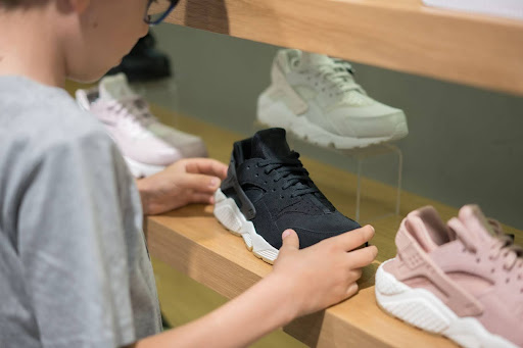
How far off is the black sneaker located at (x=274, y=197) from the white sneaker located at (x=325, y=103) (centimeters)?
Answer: About 27.0 centimeters
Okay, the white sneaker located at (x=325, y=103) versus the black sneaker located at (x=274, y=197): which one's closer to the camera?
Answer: The black sneaker
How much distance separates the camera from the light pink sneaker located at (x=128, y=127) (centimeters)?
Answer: About 175.4 centimeters
